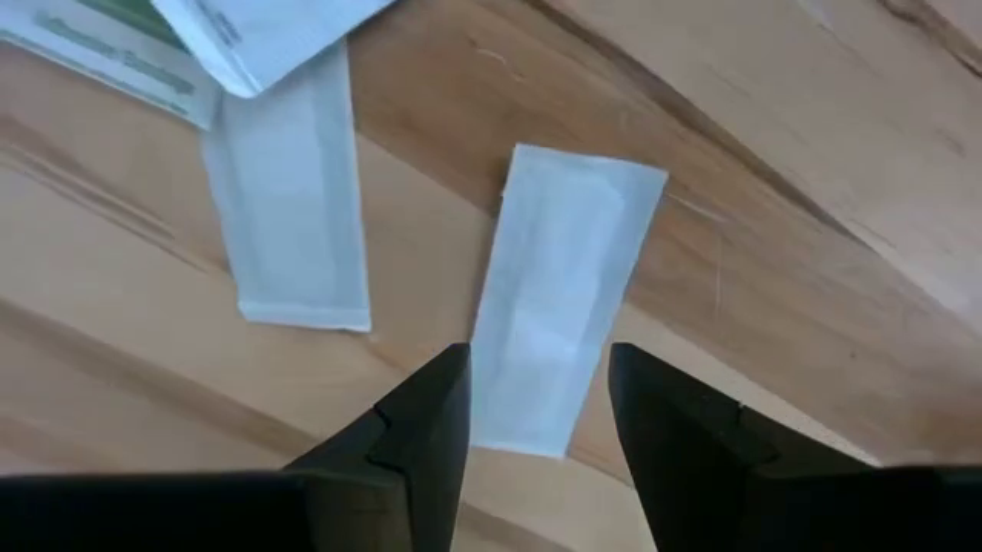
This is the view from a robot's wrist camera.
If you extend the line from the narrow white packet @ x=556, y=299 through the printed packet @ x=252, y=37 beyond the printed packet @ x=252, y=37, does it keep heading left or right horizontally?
left
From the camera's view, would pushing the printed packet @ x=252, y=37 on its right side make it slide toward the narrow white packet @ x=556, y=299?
no
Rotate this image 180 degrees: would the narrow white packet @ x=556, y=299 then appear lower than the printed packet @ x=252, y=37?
no
